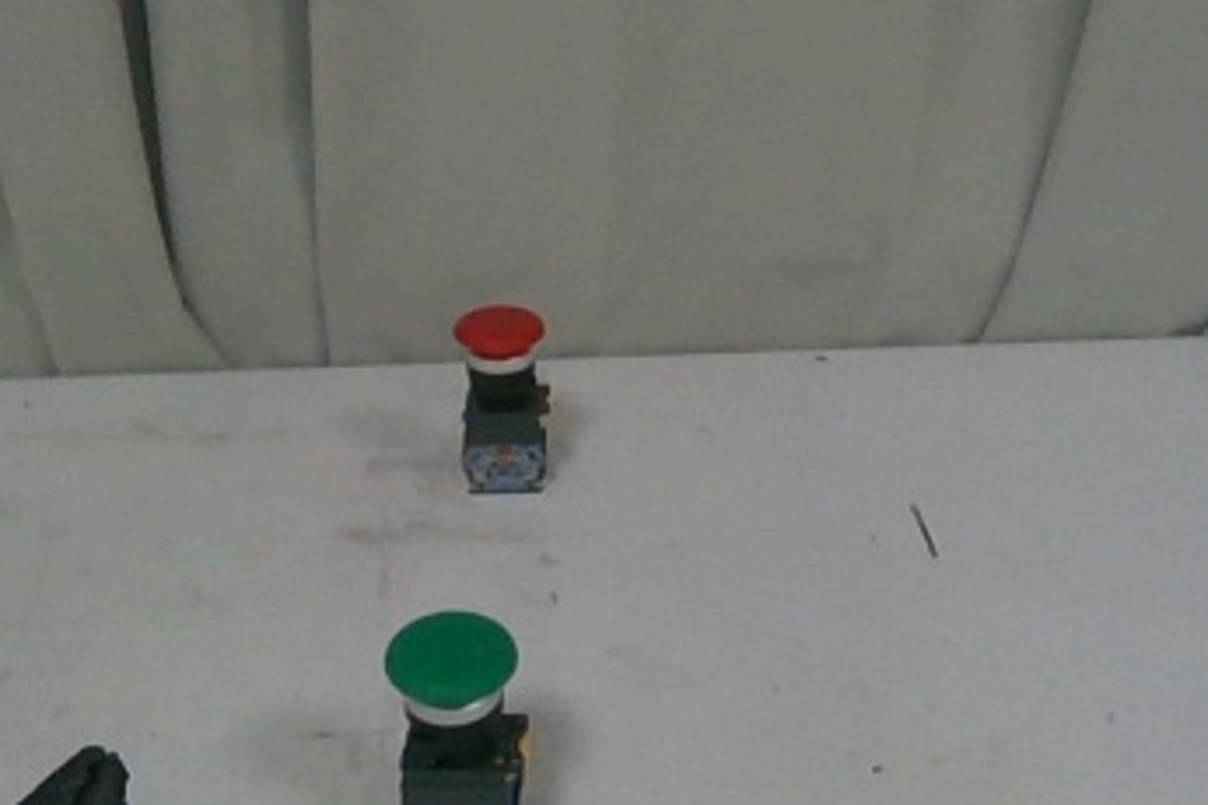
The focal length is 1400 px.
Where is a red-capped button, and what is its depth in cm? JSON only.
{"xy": [495, 334], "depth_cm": 57.9}
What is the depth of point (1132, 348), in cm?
70.5
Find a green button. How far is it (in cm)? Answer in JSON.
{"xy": [453, 659], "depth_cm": 40.0}
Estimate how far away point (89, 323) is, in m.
0.686
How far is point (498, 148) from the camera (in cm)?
63.3
